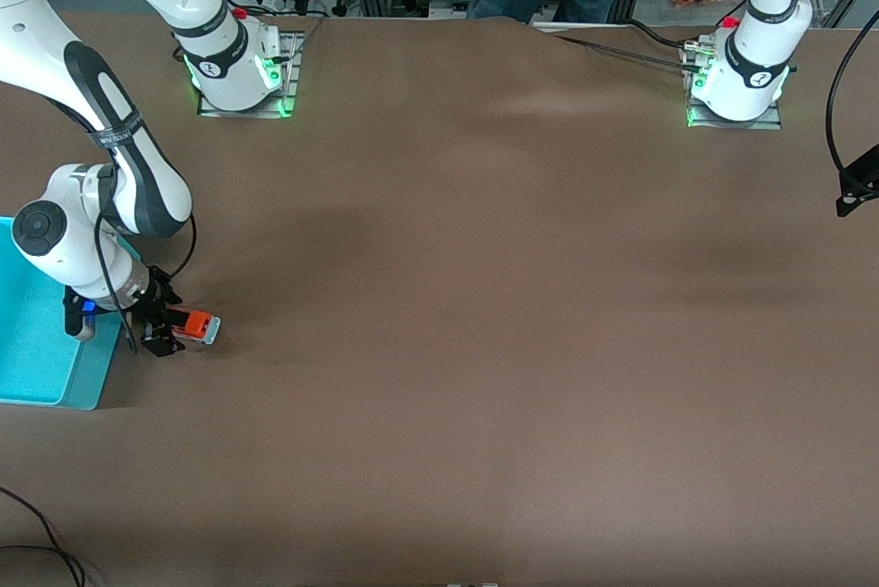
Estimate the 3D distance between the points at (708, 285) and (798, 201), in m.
0.266
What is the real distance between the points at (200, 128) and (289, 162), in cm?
20.8
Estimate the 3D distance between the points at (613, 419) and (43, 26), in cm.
94.9
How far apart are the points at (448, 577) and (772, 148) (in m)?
1.026
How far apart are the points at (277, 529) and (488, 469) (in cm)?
36.0
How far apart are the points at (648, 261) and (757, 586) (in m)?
0.582
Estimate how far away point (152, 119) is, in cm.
124.9
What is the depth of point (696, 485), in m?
1.015
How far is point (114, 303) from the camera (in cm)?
87.4
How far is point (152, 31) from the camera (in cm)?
132.3
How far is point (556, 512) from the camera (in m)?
0.999
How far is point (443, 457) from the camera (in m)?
1.029
